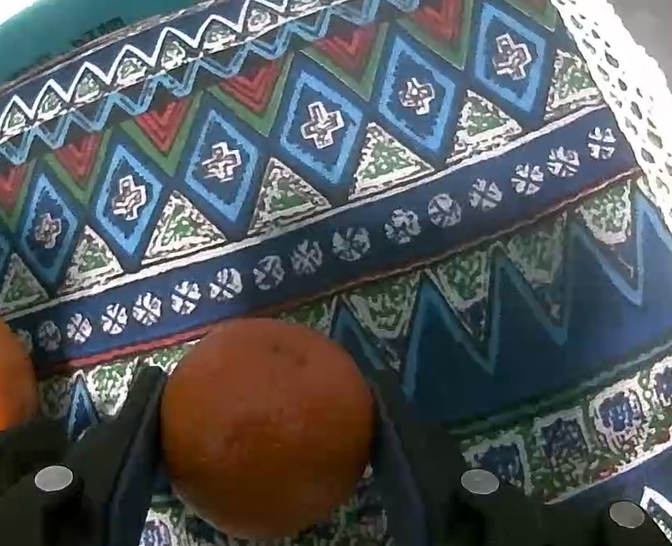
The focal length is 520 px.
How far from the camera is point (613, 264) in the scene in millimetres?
134

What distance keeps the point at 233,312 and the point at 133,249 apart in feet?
0.14

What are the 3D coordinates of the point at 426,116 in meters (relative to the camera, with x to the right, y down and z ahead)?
(0.031, -0.051, 0.163)

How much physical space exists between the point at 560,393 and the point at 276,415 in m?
0.08

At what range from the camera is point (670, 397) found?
118mm

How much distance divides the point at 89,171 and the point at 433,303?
0.13 meters

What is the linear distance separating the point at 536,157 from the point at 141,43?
152 millimetres

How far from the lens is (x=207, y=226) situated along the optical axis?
0.17 m

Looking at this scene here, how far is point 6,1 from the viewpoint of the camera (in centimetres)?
27.0

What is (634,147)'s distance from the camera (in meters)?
0.14

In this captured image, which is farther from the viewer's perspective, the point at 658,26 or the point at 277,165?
the point at 658,26

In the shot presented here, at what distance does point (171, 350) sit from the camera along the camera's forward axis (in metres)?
0.16

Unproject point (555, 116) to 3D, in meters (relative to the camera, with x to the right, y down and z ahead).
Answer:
(0.072, -0.049, 0.151)

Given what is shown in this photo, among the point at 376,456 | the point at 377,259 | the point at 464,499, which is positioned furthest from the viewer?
the point at 377,259

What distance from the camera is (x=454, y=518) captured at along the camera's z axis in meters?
0.07

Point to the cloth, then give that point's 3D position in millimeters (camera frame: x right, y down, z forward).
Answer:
(371, 180), at (11, -29, 163)

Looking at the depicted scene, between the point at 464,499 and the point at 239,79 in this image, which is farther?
the point at 239,79

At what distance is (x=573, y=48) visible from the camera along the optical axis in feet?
0.50
